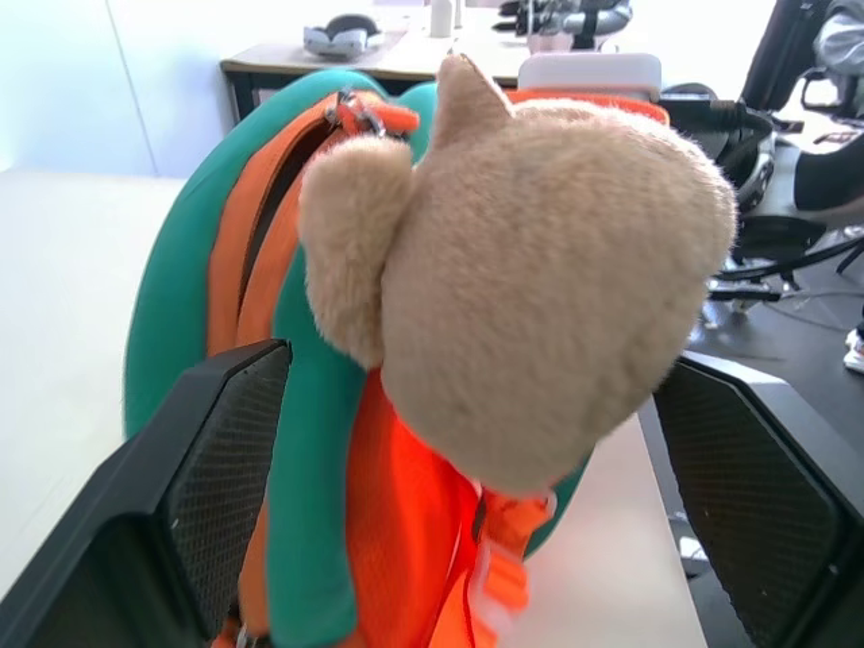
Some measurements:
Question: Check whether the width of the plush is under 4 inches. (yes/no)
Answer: Yes

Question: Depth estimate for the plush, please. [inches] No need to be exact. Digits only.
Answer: 3

